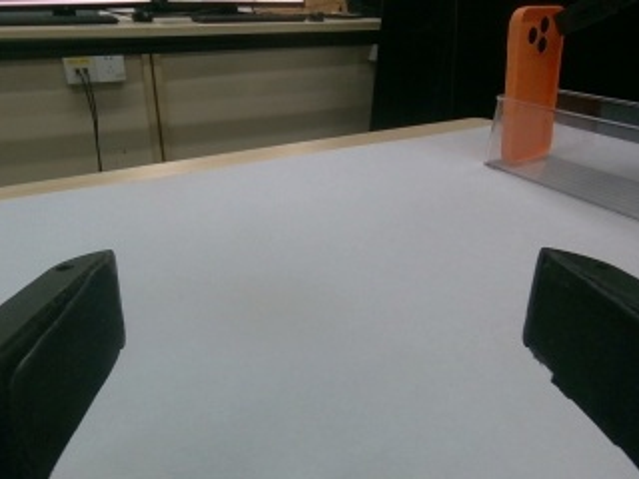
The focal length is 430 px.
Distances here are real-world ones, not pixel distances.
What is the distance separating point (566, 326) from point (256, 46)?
1.528 m

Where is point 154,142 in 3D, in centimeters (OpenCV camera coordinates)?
(-56.7, -33.3, 143.7)

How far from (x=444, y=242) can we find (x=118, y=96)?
4.252 ft

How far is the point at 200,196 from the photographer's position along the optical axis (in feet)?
1.240

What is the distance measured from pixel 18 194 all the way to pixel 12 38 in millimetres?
975

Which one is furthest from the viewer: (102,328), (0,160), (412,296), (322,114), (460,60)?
(322,114)

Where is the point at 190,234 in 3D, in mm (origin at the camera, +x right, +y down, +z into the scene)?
(-97, -4, 318)

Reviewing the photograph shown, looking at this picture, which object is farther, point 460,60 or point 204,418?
point 460,60

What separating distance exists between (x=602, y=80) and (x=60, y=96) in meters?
1.430

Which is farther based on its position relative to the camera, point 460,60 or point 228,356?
point 460,60

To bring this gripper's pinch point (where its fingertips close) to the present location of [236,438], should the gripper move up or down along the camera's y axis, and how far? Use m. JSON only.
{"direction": "down", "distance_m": 0.076}

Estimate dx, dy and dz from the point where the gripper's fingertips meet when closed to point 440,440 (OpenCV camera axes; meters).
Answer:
(0.050, 0.077, 0.071)

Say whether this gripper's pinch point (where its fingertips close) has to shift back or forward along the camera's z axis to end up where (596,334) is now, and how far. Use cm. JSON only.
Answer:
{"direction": "back", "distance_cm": 3.4}

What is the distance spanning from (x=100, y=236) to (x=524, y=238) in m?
0.320

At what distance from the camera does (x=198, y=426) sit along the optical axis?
179 mm

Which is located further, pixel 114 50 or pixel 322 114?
pixel 322 114

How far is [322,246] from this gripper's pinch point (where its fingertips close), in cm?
20.1

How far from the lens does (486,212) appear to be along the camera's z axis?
0.383 metres

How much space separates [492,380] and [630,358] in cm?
15.4

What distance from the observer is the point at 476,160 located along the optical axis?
500 mm

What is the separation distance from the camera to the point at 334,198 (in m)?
0.390

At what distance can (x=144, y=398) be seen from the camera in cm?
18.8

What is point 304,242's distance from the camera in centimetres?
31.9

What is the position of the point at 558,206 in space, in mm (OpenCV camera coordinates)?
(209, -29, 401)

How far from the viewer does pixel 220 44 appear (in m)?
1.373

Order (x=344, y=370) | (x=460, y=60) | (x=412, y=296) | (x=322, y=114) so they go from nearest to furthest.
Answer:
1. (x=344, y=370)
2. (x=412, y=296)
3. (x=460, y=60)
4. (x=322, y=114)

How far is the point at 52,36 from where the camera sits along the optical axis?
3.681 feet
